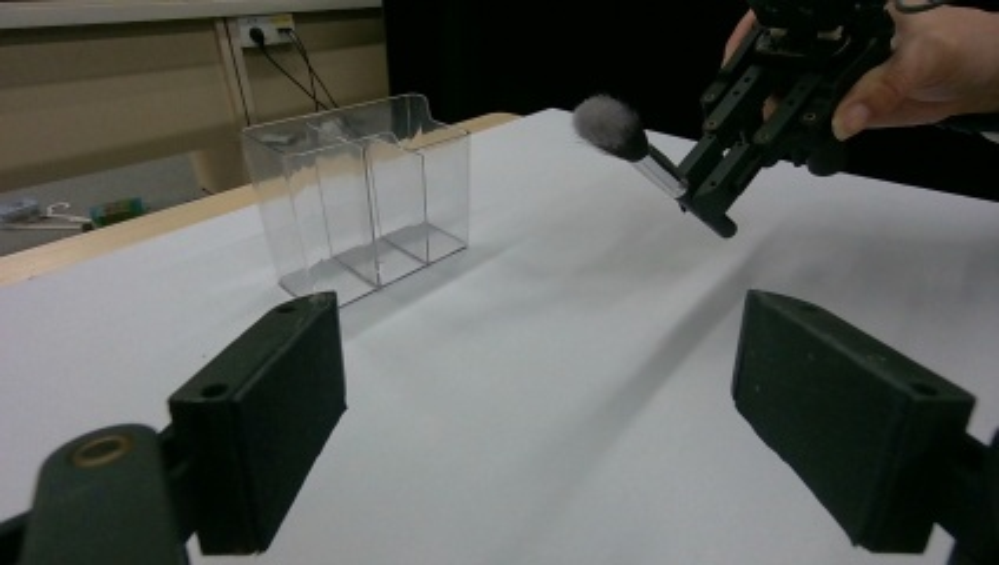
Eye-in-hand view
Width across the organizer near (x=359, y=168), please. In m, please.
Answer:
About 0.13 m
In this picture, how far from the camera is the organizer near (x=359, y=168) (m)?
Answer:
About 0.28 m
